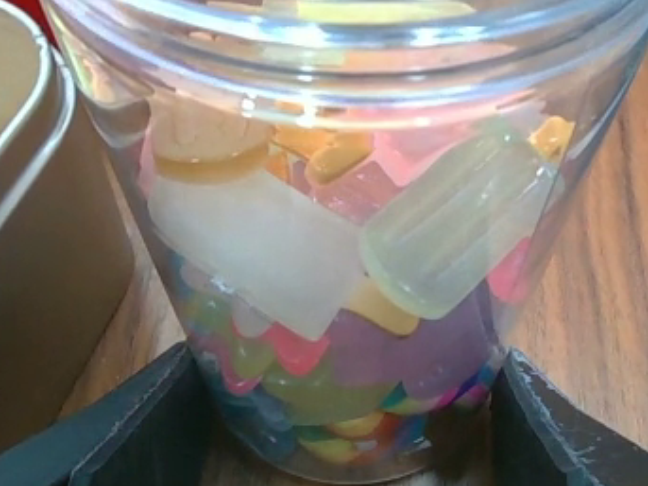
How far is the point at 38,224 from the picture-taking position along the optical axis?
0.124 meters

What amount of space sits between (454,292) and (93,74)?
42mm

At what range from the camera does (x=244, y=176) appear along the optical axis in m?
0.064

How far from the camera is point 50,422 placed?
5.89 inches

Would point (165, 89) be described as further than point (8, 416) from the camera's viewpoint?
No

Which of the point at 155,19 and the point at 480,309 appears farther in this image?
the point at 480,309

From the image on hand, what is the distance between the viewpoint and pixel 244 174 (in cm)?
6.4

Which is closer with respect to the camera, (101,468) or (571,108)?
(571,108)

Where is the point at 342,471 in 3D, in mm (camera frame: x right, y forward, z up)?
(4, 132, -41)

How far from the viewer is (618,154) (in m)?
0.193

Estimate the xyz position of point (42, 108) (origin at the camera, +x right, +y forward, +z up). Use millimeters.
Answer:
(-44, 120, 21)

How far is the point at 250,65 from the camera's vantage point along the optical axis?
0.178 feet

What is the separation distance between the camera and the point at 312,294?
0.254 feet

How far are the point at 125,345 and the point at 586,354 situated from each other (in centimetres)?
10.0

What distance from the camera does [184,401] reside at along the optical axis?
0.123 metres

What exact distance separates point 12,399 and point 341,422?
0.203 ft

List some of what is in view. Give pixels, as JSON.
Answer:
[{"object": "clear plastic jar", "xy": [341, 31]}]

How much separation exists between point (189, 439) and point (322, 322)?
56mm
